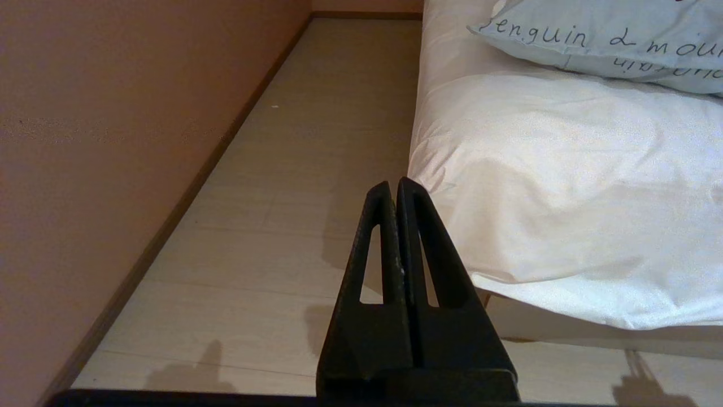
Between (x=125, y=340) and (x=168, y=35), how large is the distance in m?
0.804

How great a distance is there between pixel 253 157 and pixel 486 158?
103.0cm

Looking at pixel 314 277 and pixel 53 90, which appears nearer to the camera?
pixel 53 90

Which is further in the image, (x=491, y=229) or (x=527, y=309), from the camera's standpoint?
(x=527, y=309)

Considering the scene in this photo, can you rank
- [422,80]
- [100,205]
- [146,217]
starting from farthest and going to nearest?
[146,217] → [100,205] → [422,80]

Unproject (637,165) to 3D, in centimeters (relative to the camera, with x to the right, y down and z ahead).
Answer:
(32.9, -5.1, 44.1)

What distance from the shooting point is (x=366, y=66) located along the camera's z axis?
1778 millimetres

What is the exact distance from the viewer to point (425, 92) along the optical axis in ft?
1.989

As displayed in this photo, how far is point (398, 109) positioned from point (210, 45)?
72.6 centimetres

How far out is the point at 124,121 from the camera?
0.881 meters

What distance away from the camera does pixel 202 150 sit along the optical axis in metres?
1.223

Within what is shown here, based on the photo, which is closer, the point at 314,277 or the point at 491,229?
the point at 491,229

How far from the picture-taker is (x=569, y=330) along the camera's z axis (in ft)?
2.563

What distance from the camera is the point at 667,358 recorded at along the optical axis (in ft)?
2.630

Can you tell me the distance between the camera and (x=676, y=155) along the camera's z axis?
434 mm

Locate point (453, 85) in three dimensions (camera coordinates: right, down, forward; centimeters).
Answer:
(13.3, -18.1, 54.9)

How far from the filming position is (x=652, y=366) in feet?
2.591

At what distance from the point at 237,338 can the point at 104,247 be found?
1.231 ft

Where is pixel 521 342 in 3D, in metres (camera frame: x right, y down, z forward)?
(0.355, 0.306, 0.830)

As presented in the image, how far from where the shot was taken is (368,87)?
1.638 meters

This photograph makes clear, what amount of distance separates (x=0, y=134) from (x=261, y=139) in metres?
0.824

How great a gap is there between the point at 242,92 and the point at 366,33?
3.075ft

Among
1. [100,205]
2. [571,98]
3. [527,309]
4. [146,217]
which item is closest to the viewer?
[571,98]
